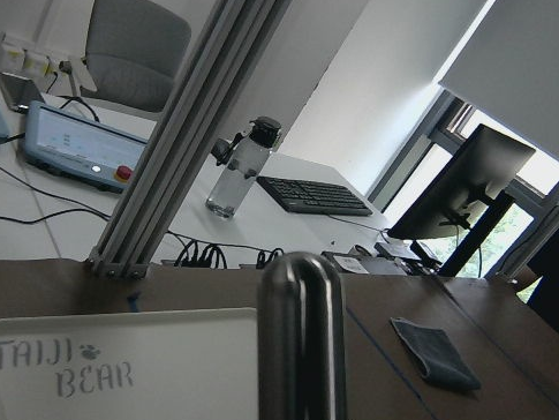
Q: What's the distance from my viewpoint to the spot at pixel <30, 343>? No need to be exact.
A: 50 cm
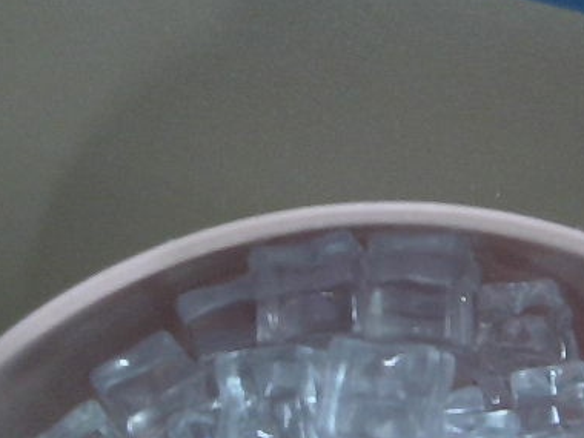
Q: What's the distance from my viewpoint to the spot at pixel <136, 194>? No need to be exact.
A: 21 cm
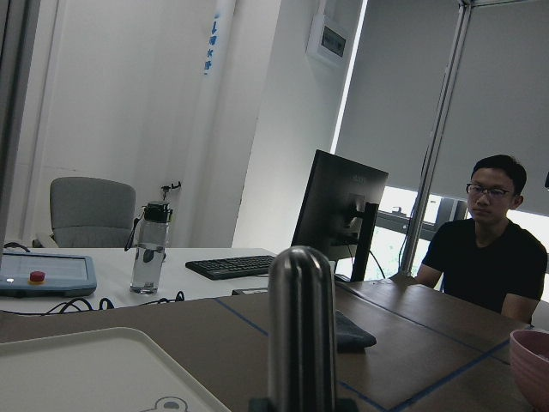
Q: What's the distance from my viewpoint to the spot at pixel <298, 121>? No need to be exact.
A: 268 cm
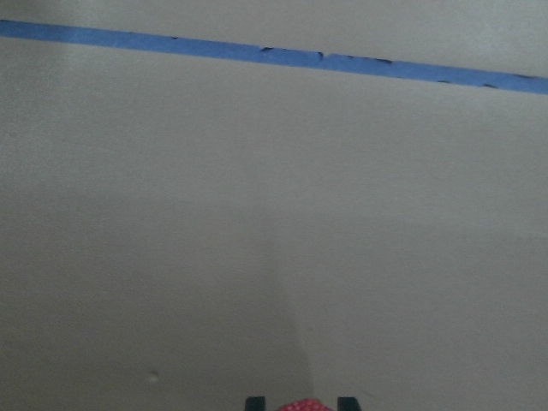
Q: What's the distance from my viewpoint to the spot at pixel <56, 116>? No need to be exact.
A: 19 cm
